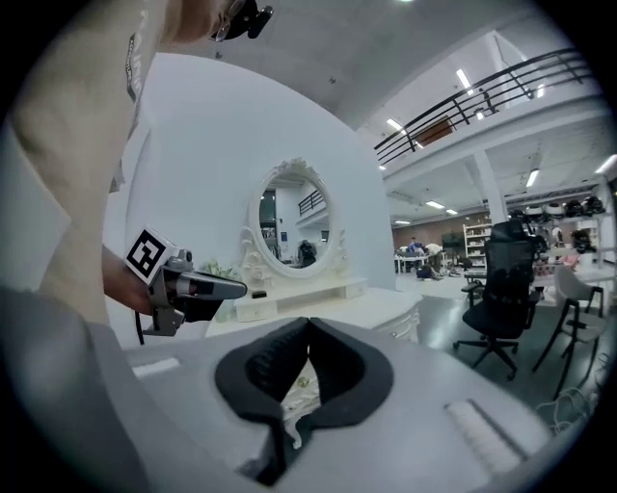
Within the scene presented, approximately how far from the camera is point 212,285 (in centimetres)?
18.8

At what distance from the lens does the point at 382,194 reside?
4.073 feet

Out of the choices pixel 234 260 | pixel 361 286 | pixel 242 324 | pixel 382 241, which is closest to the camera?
pixel 242 324

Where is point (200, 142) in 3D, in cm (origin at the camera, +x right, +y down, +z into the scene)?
(-64.2, -60.6, 62.6)

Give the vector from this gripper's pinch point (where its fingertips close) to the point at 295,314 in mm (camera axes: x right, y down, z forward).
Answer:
(-58, 264, 529)

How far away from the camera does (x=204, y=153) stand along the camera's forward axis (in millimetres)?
640

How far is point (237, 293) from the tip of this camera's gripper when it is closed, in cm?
14.8

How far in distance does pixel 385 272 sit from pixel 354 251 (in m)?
0.407

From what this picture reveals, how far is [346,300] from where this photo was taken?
76.2 centimetres

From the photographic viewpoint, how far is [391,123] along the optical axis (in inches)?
129.91

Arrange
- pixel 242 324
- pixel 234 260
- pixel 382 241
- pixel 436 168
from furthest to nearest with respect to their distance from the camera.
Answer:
pixel 436 168, pixel 382 241, pixel 234 260, pixel 242 324

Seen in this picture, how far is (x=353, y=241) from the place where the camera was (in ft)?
3.272

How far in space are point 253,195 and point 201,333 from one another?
29.54 inches

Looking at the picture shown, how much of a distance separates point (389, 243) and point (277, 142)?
1209 millimetres

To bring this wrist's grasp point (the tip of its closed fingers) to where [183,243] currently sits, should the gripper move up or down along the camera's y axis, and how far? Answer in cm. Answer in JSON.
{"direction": "up", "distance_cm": 6.8}

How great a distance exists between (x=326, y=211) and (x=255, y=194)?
462mm

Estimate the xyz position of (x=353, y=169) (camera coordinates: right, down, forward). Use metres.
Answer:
(0.359, -0.626, 1.088)

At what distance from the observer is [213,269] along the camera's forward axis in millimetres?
535

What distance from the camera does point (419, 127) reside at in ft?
6.933

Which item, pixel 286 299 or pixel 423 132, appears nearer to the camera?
pixel 286 299

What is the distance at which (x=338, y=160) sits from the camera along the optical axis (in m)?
1.029

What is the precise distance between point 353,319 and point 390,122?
212.75 inches

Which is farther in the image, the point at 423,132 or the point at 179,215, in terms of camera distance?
the point at 423,132

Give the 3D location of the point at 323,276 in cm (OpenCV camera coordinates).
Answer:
(8.4, 18.7, 86.9)

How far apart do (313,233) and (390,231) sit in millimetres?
797

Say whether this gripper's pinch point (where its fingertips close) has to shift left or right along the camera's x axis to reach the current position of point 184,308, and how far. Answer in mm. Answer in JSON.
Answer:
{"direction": "left", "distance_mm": 187}
